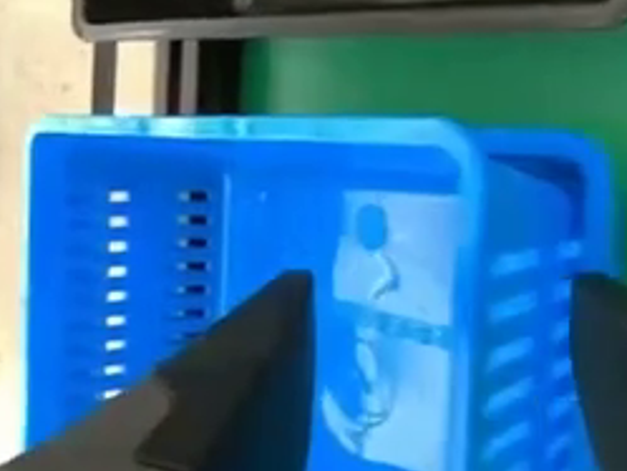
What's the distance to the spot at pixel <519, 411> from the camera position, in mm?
131mm
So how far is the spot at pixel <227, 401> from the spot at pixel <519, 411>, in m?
0.073m
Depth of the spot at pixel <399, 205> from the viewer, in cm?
21.6cm
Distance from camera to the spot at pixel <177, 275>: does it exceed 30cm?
nope
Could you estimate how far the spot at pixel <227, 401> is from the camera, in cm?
7.2cm
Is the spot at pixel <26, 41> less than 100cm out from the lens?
nope
